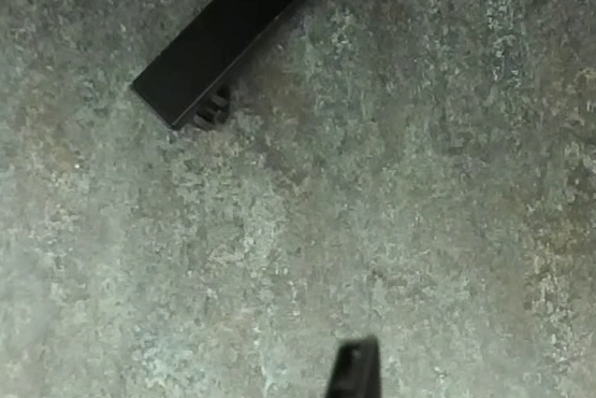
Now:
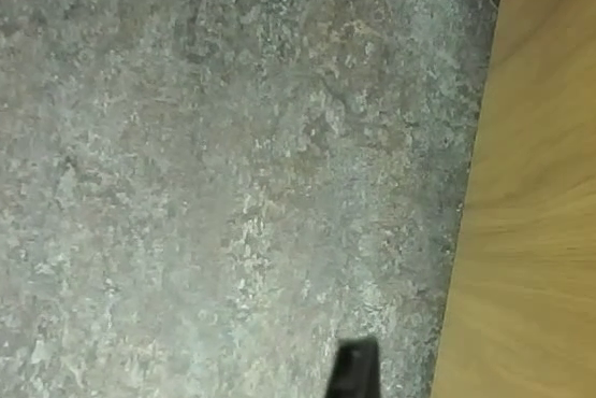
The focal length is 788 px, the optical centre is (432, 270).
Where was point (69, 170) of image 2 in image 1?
[377, 281]
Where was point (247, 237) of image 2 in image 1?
[546, 294]
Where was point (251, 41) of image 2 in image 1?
[498, 119]
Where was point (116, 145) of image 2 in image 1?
[410, 247]
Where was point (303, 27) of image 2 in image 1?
[539, 91]
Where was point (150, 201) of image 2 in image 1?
[452, 287]
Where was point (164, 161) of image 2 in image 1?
[454, 249]
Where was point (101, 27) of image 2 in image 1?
[370, 151]
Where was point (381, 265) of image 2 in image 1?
out of view
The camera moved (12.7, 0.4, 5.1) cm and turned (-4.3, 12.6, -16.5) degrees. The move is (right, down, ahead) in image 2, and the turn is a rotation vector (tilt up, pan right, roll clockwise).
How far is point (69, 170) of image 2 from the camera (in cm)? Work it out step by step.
In image 1: (377, 281)
Lens distortion: small
Without the rotation = (377, 281) rotated by (4.3, -12.6, 16.5) degrees = (207, 179)
Parallax in x = 207 - 69 = 138 px
Pixels from centre = 207 - 432 = -225 px
Depth = (focal length * move right - pixels from centre * move ahead) / parallax = (788 * 12.7 - (-225) * 5.1) / 138 = (10007.6 - (-1147.5)) / 138 = 11155.1 / 138 = 80.8 cm
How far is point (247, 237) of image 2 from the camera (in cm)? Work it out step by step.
In image 1: (546, 294)
Lens distortion: small
Without the rotation = (546, 294) rotated by (4.3, -12.6, 16.5) degrees = (371, 242)
Parallax in x = 371 - 247 = 124 px
Pixels from centre = 371 - 432 = -61 px
Depth = (focal length * move right - pixels from centre * move ahead) / parallax = (788 * 12.7 - (-61) * 5.1) / 124 = (10007.6 - (-311.1)) / 124 = 10318.7 / 124 = 83.2 cm
